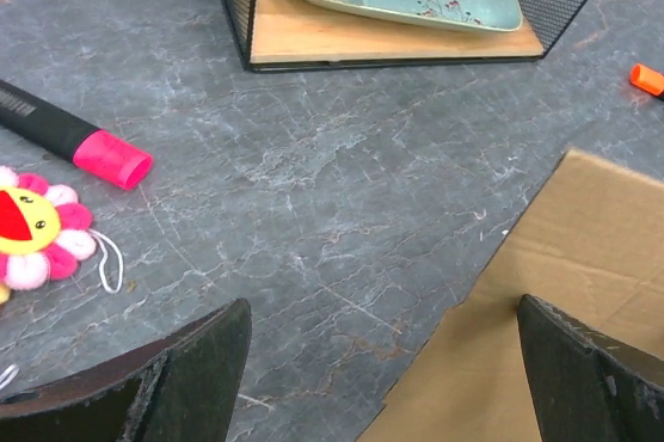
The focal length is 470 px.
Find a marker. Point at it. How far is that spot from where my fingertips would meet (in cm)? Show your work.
Where the fingertips would meet: at (383, 309), depth ≈ 14.9 cm
Marker: at (65, 135), depth ≈ 26.5 cm
Forward = object depth - fingertip depth = 26.5 - 14.9 = 11.6 cm
Right of the fingertips ≈ -18.4 cm
Down from the fingertips ≈ -8.5 cm
Total distance = sqrt(forward^2 + right^2 + down^2) = sqrt(11.6^2 + (-18.4)^2 + (-8.5)^2) = 23.4 cm
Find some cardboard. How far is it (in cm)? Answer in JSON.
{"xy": [657, 264], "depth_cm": 15.0}
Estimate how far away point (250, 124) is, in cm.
32.7
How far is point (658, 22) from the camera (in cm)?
59.2
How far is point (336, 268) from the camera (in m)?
0.300
